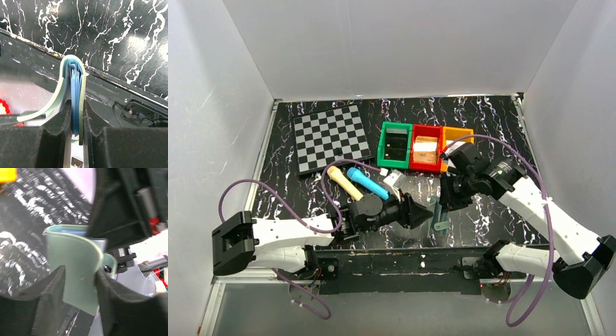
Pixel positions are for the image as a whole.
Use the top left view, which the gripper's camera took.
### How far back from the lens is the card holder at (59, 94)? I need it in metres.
0.126 metres.

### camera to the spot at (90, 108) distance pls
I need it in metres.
0.117 metres.

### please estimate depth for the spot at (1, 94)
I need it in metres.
0.553 metres.

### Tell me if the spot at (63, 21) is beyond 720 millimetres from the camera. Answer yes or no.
No.

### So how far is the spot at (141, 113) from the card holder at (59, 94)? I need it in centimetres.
27.6 centimetres.

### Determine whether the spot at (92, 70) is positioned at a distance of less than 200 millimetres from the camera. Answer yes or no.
No.

